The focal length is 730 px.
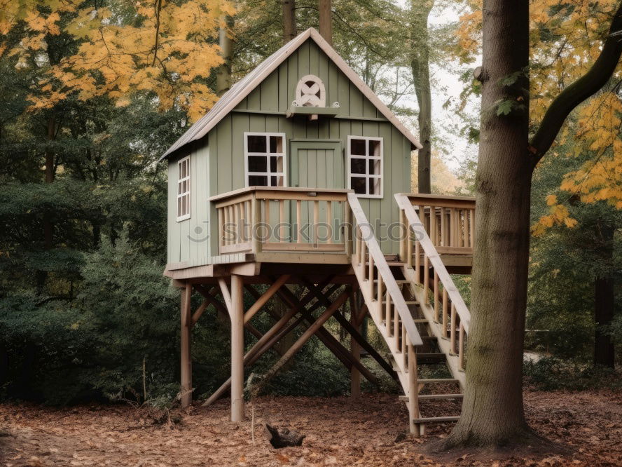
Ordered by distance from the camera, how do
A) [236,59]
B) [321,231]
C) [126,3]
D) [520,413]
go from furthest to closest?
[236,59]
[126,3]
[321,231]
[520,413]

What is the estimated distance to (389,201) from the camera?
13.5 meters

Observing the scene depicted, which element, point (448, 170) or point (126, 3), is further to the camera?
point (448, 170)

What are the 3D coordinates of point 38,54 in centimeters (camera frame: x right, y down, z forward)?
(-788, -517, 2111)

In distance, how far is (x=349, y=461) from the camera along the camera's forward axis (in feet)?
27.2

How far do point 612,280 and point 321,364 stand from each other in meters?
7.58

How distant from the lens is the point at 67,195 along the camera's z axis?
18827 mm

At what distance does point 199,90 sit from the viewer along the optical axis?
15.3m

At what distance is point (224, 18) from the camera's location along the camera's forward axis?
1934cm

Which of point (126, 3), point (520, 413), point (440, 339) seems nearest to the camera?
point (520, 413)

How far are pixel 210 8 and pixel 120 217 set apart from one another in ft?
33.4

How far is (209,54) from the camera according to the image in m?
14.0

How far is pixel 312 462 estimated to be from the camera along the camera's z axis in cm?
823

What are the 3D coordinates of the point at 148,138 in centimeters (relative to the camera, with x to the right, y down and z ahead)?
(-431, -252, 1945)

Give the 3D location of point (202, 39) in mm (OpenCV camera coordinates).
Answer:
(-2820, -5014, 18963)

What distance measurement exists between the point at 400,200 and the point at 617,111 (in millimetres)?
3458

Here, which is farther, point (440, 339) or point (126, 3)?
point (126, 3)

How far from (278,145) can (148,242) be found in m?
8.25

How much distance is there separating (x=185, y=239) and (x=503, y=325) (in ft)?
24.5

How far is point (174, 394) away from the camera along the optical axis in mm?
15151

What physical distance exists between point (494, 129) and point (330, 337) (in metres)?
7.13

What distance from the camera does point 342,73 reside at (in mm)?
13739

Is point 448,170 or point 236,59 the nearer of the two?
point 236,59
